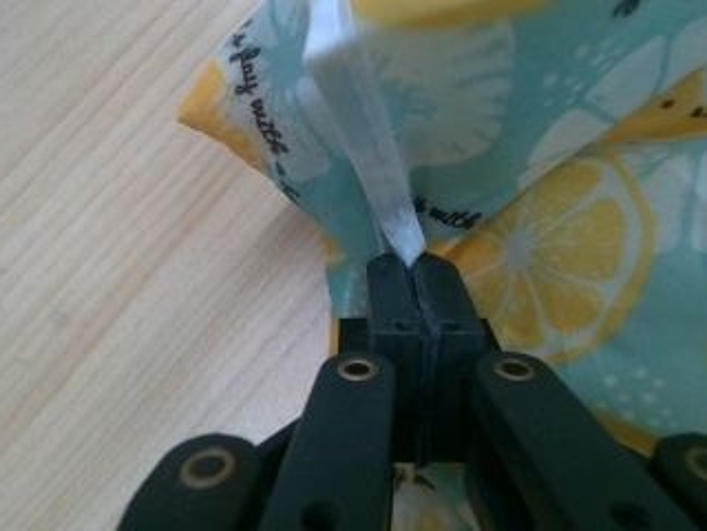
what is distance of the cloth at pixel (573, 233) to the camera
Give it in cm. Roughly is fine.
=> 10 cm or so.
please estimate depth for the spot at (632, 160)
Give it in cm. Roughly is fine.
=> The camera is 11 cm from the spot at (632, 160).
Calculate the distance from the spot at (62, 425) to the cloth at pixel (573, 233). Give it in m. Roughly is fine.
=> Straight line: 0.14 m.
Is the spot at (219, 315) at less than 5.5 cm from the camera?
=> No.
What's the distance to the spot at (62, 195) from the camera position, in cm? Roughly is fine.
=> It's roughly 16 cm from the lens.
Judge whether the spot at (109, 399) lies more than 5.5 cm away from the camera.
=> Yes.
